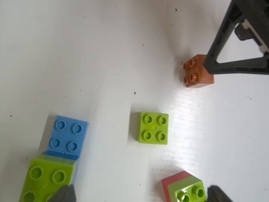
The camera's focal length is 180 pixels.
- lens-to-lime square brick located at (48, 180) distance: 134 millimeters.
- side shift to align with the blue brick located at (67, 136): 71 millimeters to the left.
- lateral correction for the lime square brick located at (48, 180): 69 millimeters to the left.
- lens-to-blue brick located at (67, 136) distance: 177 millimeters.
